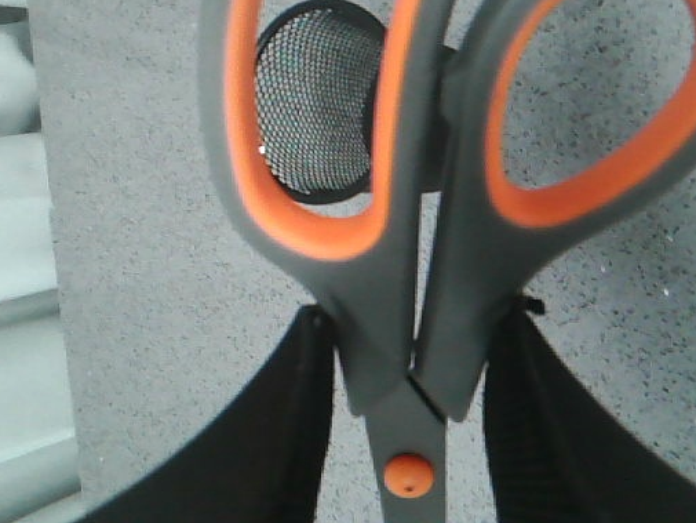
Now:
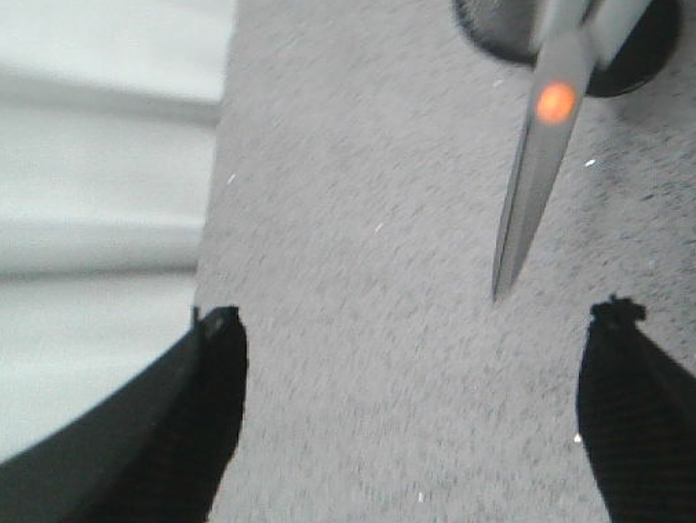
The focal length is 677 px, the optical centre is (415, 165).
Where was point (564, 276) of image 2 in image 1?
hidden
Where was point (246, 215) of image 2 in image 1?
[119, 404]
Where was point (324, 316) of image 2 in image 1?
hidden
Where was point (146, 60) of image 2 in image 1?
out of view
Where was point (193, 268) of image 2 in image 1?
[80, 477]
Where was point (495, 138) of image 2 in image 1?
hidden
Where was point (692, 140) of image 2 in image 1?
hidden
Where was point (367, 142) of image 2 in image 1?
[225, 291]
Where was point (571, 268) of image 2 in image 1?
hidden
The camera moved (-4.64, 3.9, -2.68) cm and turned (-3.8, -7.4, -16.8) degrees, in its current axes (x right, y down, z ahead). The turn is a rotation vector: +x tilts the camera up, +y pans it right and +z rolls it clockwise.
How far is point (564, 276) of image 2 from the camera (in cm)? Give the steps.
Same point in image 1: hidden, so can't triangulate
Depth ≈ 39.1 cm
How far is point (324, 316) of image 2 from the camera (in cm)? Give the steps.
Same point in image 1: hidden, so can't triangulate
Depth ≈ 49.6 cm
